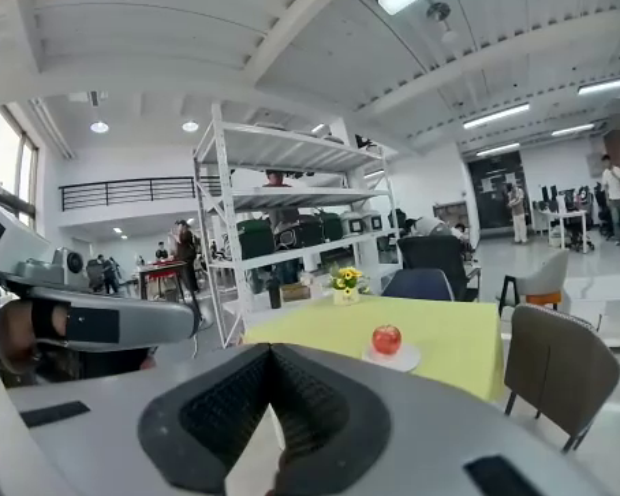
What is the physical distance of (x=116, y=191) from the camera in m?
4.651

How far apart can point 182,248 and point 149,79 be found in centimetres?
301.2

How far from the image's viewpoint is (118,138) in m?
4.278

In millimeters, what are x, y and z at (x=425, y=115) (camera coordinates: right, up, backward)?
(2267, 2439, -3349)

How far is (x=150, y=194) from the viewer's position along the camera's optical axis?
5.374m

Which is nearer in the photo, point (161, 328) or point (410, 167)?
point (161, 328)

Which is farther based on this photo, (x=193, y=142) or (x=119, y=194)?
(x=193, y=142)

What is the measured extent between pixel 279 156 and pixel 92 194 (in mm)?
6862

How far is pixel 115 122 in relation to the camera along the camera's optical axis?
3.626 meters

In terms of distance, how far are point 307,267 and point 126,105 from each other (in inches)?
246.57

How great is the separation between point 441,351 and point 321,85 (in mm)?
2906

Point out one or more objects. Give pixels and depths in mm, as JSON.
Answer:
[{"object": "apple", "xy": [385, 339], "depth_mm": 526}]

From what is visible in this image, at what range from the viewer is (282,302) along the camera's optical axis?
145.0 centimetres

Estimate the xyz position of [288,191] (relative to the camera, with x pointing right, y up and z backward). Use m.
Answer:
(-0.135, 0.375, -1.343)

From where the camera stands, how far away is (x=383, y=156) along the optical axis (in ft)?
7.655

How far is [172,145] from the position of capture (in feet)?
19.030

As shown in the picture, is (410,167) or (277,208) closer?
(277,208)

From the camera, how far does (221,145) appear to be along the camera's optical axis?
3.441ft
